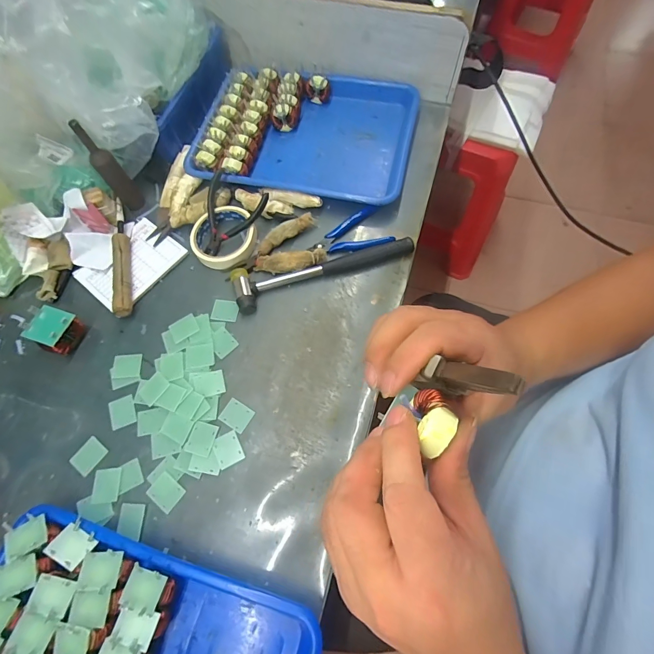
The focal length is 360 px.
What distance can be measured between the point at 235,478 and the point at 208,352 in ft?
0.508

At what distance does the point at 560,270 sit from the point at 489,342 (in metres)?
1.467

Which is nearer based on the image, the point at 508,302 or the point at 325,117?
the point at 325,117

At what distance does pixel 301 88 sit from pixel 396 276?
37.3 centimetres

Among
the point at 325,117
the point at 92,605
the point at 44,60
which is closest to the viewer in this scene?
the point at 92,605

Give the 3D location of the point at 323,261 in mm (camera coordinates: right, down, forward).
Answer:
(-5, -90, 490)

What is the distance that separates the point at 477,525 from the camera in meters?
0.187

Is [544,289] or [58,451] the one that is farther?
[544,289]

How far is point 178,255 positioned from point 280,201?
168 millimetres

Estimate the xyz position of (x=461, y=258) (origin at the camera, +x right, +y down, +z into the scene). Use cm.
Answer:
(45.8, -23.5, 121.6)

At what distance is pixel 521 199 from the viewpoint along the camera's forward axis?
1.443 meters

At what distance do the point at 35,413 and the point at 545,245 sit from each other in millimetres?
1645

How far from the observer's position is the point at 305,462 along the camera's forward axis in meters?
0.402

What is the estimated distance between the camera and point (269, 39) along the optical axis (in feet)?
1.942

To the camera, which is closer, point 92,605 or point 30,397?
point 92,605

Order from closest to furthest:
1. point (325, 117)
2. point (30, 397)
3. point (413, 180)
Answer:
point (30, 397) < point (413, 180) < point (325, 117)

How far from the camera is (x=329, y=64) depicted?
0.606 metres

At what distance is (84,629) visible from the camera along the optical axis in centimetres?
31.9

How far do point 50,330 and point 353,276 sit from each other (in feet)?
1.256

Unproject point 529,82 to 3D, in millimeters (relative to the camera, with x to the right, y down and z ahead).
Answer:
(530, -641, 934)

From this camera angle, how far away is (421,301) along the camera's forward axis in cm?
84.3

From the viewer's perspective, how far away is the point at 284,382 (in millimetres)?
440

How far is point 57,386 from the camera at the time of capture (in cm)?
45.5
